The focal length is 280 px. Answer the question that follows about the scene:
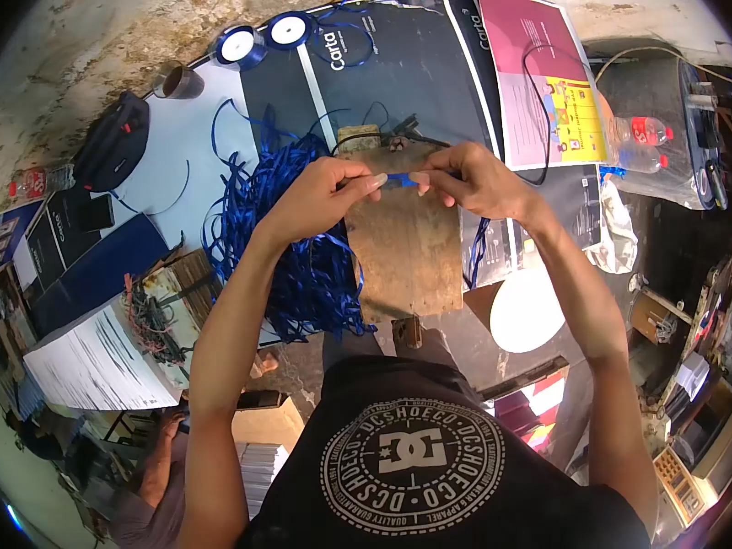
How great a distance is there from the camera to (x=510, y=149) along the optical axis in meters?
0.434

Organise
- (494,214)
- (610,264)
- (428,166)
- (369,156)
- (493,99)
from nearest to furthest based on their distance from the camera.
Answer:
(494,214), (428,166), (369,156), (493,99), (610,264)

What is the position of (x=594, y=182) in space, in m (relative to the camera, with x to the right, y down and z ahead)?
(0.528, -0.213, 0.462)

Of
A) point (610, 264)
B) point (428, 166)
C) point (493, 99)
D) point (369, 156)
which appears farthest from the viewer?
point (610, 264)

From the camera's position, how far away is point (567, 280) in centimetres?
25.3

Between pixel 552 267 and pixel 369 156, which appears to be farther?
pixel 369 156

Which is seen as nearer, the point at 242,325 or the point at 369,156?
the point at 242,325

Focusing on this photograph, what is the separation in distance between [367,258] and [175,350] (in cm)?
36.6

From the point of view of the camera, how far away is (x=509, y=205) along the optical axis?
0.790ft

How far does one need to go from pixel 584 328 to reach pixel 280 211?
1.181 feet

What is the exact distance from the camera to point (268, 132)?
15.86 inches

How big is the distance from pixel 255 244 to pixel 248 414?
1773mm

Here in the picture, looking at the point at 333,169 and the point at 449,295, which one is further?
the point at 449,295

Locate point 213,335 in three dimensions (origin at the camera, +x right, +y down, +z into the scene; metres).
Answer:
(-0.160, 0.064, 0.258)

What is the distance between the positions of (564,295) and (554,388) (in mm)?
2223

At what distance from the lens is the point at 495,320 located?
0.863 metres

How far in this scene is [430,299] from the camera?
1.351 ft

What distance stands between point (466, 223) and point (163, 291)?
0.540 metres

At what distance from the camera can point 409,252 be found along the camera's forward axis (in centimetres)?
38.6

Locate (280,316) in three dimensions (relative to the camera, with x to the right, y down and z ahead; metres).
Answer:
(-0.160, 0.079, 0.505)

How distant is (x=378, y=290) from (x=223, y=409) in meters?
0.264

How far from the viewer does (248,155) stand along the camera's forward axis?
0.422 m

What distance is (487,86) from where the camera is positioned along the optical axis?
15.56 inches
